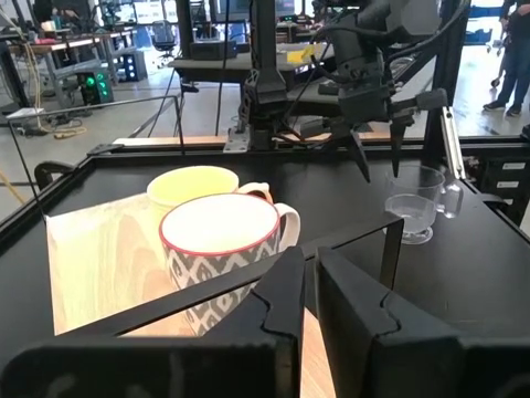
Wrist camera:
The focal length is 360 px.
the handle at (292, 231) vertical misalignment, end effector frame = down by 7 cm
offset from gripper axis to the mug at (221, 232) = left by 5 cm, then down by 5 cm
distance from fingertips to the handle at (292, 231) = 18 cm
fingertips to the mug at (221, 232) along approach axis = 12 cm
